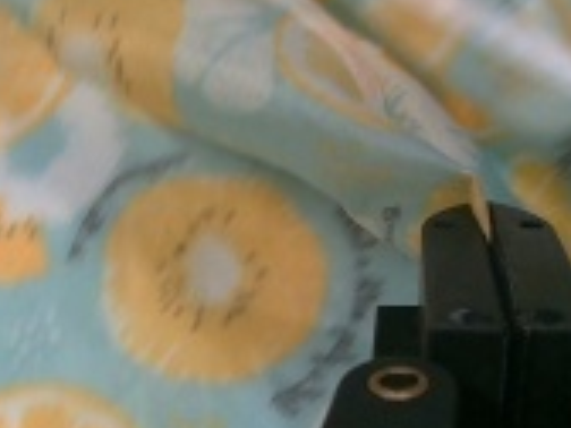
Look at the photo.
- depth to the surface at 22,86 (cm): 19
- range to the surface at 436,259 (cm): 9
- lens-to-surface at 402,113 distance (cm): 15
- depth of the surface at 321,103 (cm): 16
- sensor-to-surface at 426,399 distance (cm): 7
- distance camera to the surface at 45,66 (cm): 19
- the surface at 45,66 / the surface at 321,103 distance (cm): 8
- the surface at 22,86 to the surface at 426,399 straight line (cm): 16
